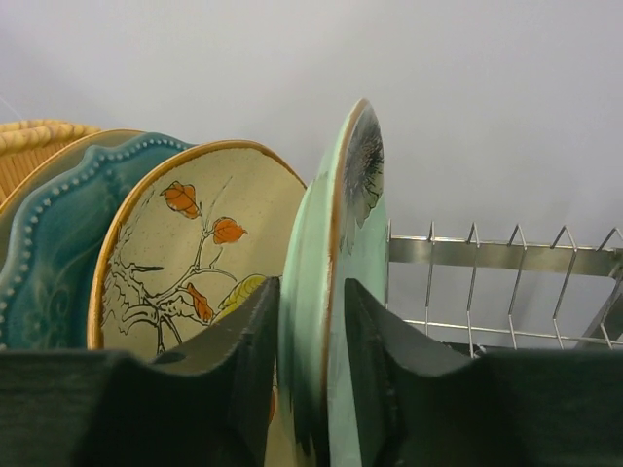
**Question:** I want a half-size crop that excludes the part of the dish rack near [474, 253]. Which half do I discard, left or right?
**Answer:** right

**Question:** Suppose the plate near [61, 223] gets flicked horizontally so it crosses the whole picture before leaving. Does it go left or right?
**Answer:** right

